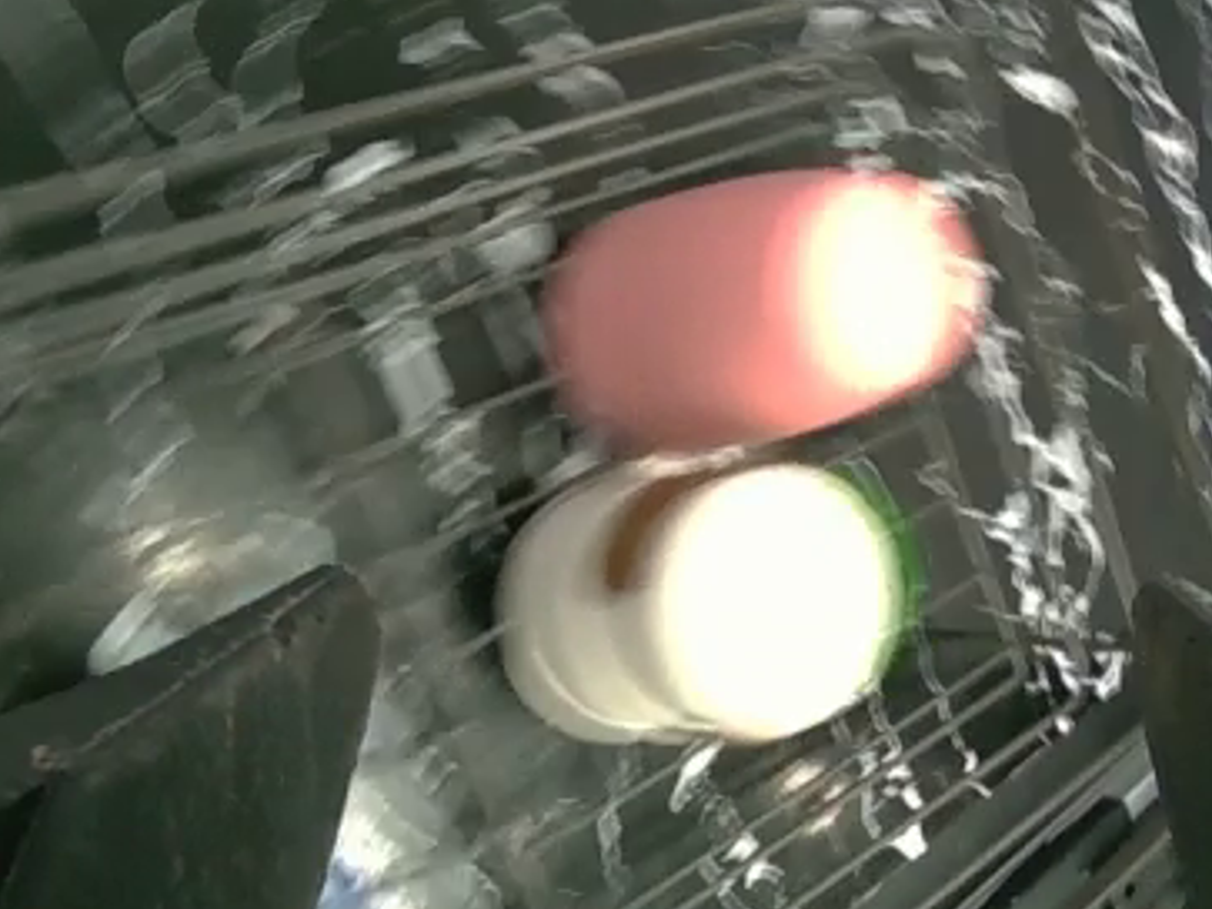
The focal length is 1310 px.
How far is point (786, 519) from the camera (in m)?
0.317
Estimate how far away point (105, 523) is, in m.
0.333
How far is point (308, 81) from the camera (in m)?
0.370
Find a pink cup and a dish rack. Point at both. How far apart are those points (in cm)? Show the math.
Pink cup: pixel (752, 309), depth ~ 30.7 cm
Dish rack: pixel (41, 422), depth ~ 32.7 cm
Offset in the image plane ~ 18.2 cm
Depth offset = 32.7 - 30.7 = 2.0 cm
Distance = sqrt(offset in the image plane**2 + depth offset**2) = sqrt(18.2**2 + 2.0**2) = 18.3 cm
